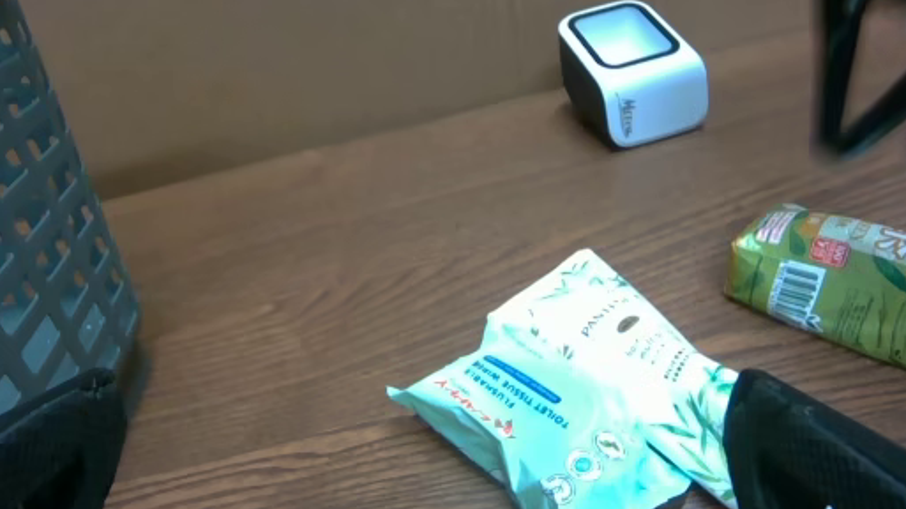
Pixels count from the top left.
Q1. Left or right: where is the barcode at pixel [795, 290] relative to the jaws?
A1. right

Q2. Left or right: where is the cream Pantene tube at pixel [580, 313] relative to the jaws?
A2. right

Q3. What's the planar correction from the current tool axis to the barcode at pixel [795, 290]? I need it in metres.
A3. right by 0.189 m / down by 0.093 m

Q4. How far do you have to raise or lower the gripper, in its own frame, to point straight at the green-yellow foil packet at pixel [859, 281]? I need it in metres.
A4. down by 0.078 m

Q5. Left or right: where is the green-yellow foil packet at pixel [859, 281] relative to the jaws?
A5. right

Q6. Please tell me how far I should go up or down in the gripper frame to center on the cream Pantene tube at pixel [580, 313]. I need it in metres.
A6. down by 0.110 m

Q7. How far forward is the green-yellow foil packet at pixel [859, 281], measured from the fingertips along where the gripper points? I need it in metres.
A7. roughly 0.149 m

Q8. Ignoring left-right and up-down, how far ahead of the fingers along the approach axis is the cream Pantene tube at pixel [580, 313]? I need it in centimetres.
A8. roughly 16.6 cm

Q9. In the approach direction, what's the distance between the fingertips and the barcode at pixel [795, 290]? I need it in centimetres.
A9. roughly 16.3 cm

